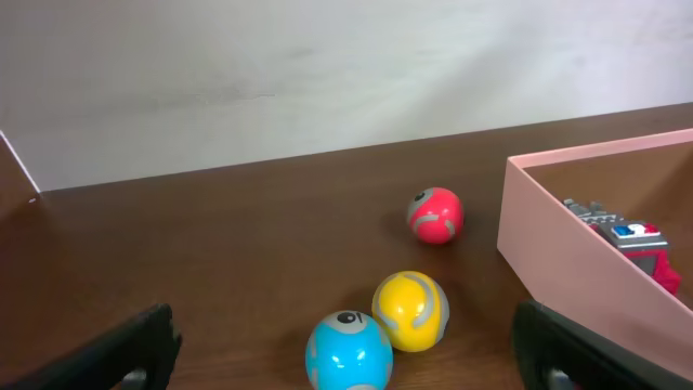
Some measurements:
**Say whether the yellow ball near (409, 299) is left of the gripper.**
no

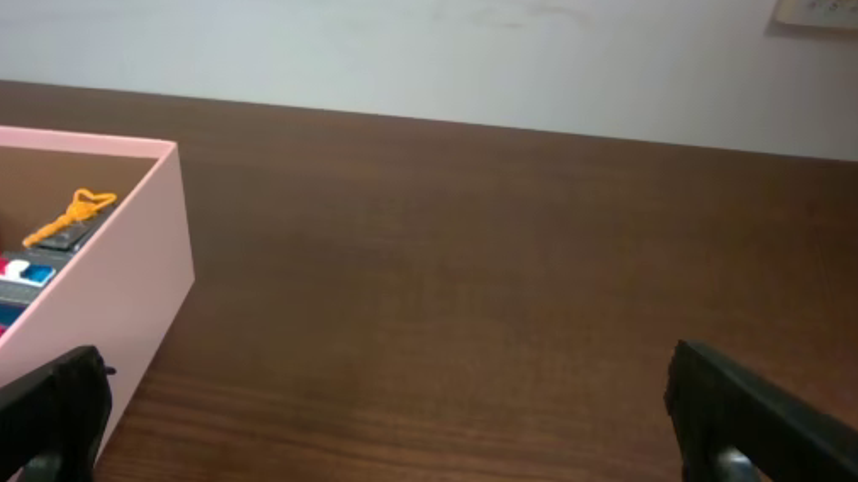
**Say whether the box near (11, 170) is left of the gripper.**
yes

